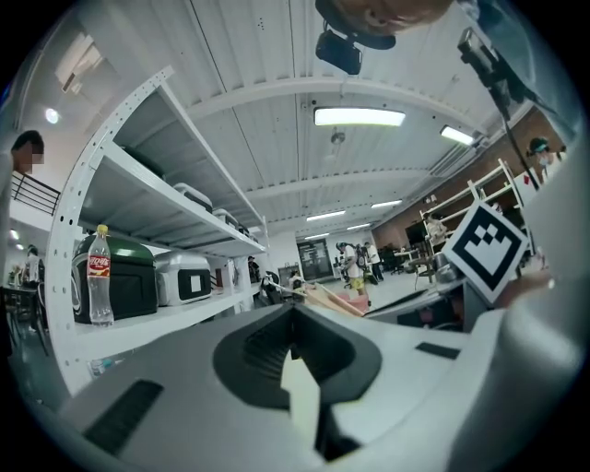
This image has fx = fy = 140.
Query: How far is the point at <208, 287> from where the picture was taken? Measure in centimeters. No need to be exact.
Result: 68 cm.
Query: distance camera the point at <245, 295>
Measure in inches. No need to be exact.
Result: 33 in.
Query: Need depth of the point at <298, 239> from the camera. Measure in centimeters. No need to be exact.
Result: 526 cm.
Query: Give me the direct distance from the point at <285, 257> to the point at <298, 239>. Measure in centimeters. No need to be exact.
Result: 85 cm.
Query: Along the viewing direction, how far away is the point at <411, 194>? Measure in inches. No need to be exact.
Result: 154 in.
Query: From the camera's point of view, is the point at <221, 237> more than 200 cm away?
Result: No.
